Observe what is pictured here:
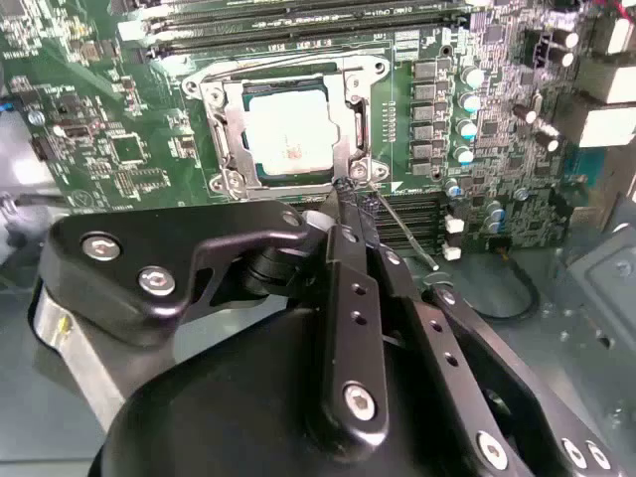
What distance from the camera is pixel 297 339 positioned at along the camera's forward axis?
0.079 m

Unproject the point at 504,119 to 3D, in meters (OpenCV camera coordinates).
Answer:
(0.098, -0.061, 0.204)

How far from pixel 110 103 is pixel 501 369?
0.696ft

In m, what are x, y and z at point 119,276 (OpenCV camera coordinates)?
(-0.034, 0.007, 0.068)

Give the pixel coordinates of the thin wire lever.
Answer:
[403, 227]

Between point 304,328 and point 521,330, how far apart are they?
0.609 ft

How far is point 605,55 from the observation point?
0.181 m

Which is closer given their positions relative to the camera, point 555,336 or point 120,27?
point 120,27

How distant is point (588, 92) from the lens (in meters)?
0.191

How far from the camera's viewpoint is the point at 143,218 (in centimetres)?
8.4

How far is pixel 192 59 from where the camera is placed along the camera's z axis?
190 mm

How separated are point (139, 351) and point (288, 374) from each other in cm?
2.7

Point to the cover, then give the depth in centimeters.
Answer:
(355, 124), 20.3 centimeters

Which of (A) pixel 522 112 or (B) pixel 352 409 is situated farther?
(A) pixel 522 112

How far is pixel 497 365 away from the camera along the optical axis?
0.314 feet

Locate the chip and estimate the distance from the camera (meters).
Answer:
[288, 129], 0.203 meters

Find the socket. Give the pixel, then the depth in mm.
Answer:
(298, 182), 225 mm

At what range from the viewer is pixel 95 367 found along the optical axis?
66mm

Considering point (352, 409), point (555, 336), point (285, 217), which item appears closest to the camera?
point (352, 409)

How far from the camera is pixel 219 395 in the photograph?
2.39 inches

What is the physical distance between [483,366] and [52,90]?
9.07 inches
